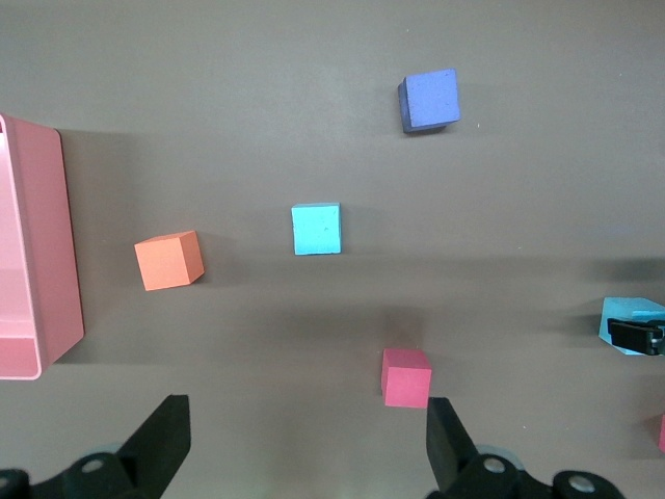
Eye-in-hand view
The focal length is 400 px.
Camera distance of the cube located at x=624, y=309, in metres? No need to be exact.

Around 0.54 metres.

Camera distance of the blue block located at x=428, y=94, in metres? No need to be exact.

Around 0.47 metres.

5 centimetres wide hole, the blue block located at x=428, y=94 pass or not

no

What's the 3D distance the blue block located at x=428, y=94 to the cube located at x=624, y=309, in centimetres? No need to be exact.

I'd say 39 centimetres.

